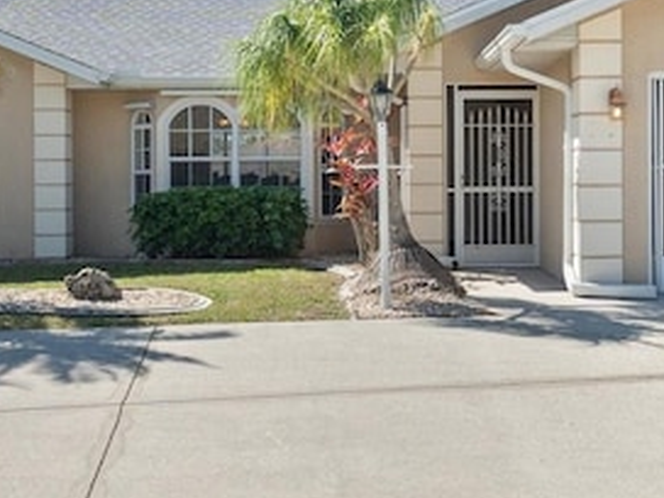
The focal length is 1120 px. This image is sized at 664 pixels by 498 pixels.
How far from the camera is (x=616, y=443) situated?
6.37 m

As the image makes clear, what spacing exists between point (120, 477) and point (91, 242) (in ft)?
38.6

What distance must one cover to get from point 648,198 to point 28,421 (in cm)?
738

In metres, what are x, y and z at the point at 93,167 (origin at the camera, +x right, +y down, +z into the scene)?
(-3.60, -1.25, 17.24)

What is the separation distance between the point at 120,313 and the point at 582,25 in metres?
5.68

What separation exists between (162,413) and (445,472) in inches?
85.1

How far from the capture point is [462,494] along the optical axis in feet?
18.0

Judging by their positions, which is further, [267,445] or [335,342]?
[335,342]

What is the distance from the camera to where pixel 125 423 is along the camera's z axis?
703 cm

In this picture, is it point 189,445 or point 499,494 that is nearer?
point 499,494

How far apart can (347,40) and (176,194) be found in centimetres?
523

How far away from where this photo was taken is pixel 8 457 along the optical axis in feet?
20.8

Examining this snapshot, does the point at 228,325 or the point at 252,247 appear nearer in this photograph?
the point at 228,325

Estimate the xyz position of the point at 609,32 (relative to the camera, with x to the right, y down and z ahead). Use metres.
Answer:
(2.98, -2.32, 11.80)

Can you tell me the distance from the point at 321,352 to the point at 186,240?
7.25m

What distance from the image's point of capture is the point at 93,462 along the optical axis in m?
6.21

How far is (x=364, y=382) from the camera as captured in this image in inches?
317

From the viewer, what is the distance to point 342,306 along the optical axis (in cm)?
1159

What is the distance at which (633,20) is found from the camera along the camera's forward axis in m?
11.8

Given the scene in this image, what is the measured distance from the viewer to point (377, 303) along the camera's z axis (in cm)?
1155

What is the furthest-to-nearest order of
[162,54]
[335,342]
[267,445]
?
1. [162,54]
2. [335,342]
3. [267,445]

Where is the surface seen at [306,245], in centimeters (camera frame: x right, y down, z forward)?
(-38, -6, 1709)

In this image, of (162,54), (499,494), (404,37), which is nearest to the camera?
(499,494)
